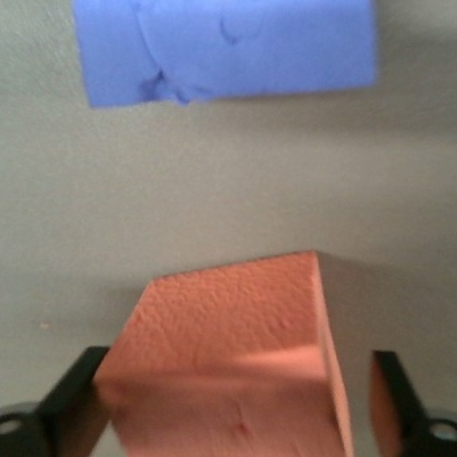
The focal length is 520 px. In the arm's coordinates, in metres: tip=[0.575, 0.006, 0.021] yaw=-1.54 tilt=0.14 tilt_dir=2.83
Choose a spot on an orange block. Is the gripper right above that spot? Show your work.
Orange block: pixel (221, 385)
Spot straight below the gripper: (241, 386)
Offset right in the picture: about 0.000 m
Offset up in the picture: about 0.024 m
Picture right, in the arm's axes = (cos(yaw), sin(yaw)) = (cos(-1.54), sin(-1.54)) = (0.031, -1.000)
Picture up, in the arm's axes = (-sin(yaw), cos(yaw)) = (1.000, 0.031)
Move = offset right * picture right + offset up * picture up = 0.000 * (0.031, -1.000) + 0.024 * (1.000, 0.031) = (0.024, 0.001) m
Goal = tip + move = (0.575, 0.006) + (0.024, 0.001) = (0.599, 0.007) m
Length of the move = sqrt(0.024^2 + 0.001^2) = 0.024 m
Lined up (within 0.02 m)? 0.024 >= 0.02, so no
